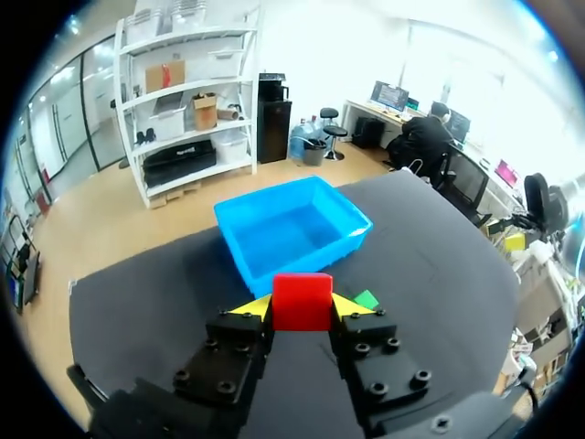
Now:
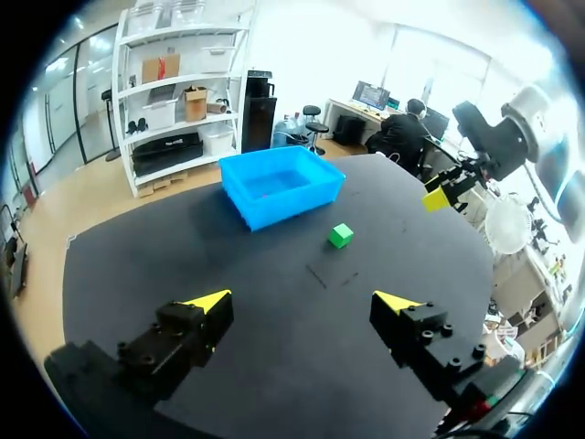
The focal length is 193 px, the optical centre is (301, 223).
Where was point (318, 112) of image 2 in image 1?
[336, 114]
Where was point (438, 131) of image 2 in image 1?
[459, 133]
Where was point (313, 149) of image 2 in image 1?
[332, 155]
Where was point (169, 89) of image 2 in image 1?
[176, 97]
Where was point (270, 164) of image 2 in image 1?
[280, 200]
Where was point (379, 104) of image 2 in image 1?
[398, 105]
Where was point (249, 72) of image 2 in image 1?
[261, 75]
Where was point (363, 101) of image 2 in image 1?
[381, 102]
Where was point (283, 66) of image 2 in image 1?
[295, 66]
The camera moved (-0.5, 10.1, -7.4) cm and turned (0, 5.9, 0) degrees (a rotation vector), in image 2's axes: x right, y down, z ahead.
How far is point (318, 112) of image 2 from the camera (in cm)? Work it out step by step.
In image 1: (336, 114)
Lens distortion: too large to triangulate
Estimated depth ≈ 220.4 cm
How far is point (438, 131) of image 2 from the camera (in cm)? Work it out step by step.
In image 1: (459, 133)
Lens distortion: too large to triangulate
Estimated depth ≈ 182.8 cm
